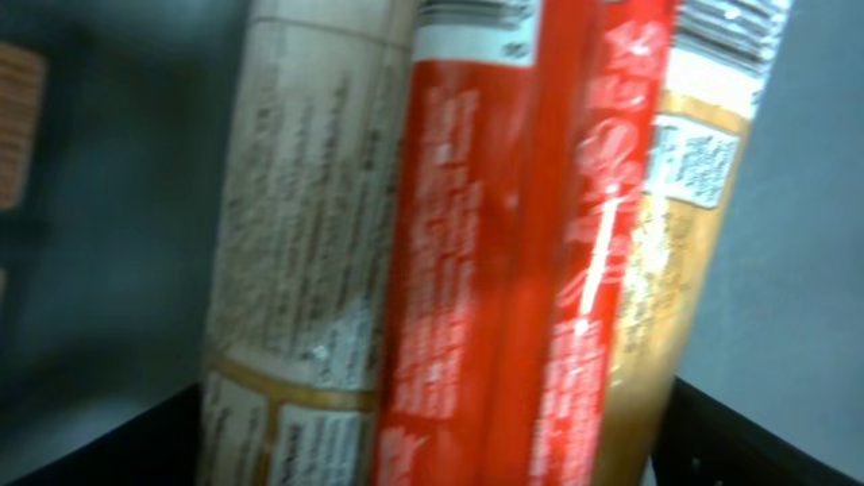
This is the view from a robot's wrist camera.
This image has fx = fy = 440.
Compute the lateral displacement of the packet at (731,29) from the center of the fingertips.
Answer: 4.2 centimetres to the right.
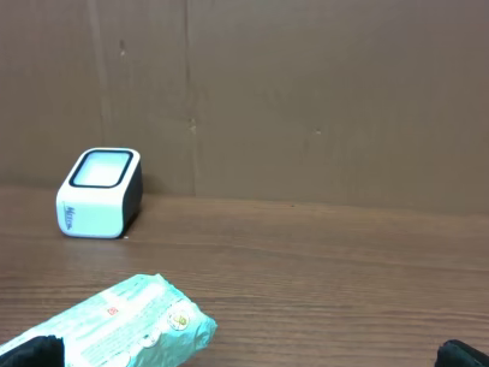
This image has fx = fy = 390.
Compute the lateral displacement of the teal packet from the center of the fingertips.
Answer: 6.0 centimetres to the left.
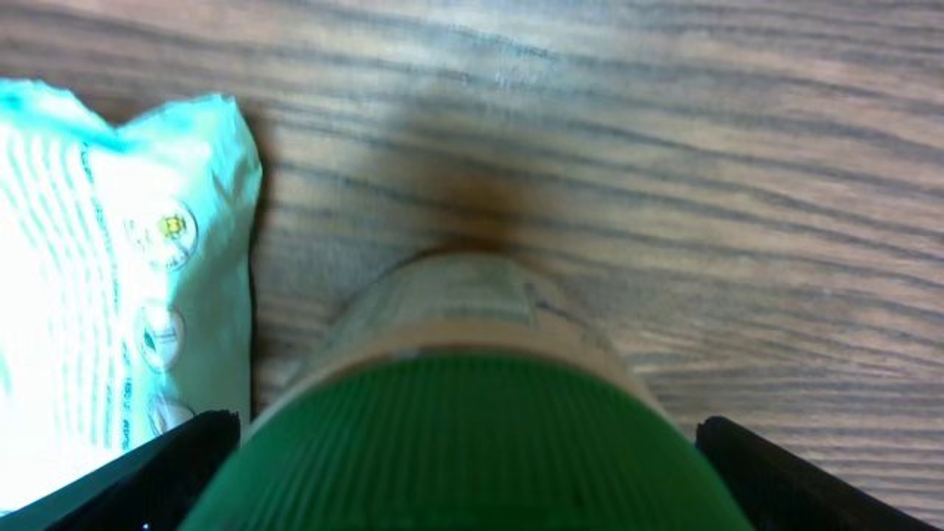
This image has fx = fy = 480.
Compute the lateral displacement of the teal packet from the center of the fingertips.
Answer: 5.7 centimetres to the left.
